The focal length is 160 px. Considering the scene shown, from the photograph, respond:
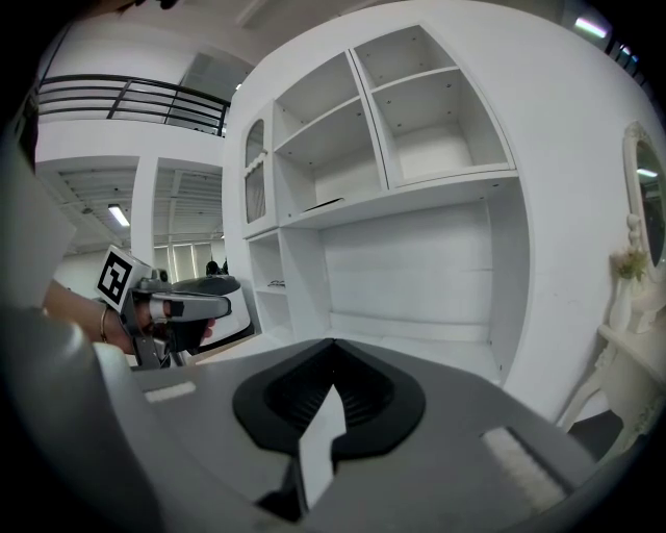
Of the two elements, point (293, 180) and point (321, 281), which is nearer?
point (293, 180)

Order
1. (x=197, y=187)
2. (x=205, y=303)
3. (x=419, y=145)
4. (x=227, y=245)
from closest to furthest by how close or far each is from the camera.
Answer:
(x=205, y=303) < (x=419, y=145) < (x=227, y=245) < (x=197, y=187)

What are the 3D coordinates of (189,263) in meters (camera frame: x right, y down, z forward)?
(-5.281, 0.075, 4.438)

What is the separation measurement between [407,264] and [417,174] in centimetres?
33.8

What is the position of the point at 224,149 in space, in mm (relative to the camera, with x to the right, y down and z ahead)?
(-1412, -1416, 1469)

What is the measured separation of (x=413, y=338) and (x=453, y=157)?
68.8 cm

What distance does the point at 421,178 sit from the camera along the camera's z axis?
0.29m

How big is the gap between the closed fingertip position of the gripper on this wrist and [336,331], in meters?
0.69

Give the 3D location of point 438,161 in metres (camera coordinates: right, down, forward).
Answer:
(0.359, -0.352, 0.439)

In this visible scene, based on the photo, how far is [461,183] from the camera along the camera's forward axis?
0.847ft

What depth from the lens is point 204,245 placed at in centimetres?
492.3

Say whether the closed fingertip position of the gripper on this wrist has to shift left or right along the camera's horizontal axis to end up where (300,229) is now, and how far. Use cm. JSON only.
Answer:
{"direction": "left", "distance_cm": 14.8}

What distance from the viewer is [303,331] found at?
2.051 feet

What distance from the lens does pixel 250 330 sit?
1.07 meters

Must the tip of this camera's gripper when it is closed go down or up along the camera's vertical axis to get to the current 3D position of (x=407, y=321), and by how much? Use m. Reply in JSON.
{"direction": "down", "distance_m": 0.186}

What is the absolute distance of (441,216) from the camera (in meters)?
0.47

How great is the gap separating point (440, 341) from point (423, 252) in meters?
0.34

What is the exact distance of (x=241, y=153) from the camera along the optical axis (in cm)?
67.0

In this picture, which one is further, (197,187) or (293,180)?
(197,187)

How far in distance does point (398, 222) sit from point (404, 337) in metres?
0.46

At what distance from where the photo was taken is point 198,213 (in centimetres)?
315.9

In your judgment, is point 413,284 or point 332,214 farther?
point 413,284

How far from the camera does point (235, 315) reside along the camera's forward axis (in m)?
0.98

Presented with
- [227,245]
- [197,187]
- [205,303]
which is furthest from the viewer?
[197,187]

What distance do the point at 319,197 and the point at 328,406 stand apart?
81.0 centimetres

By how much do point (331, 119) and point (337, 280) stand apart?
0.66m

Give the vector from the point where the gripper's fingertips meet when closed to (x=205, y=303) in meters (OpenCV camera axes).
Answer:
(-0.162, 0.001, 0.058)
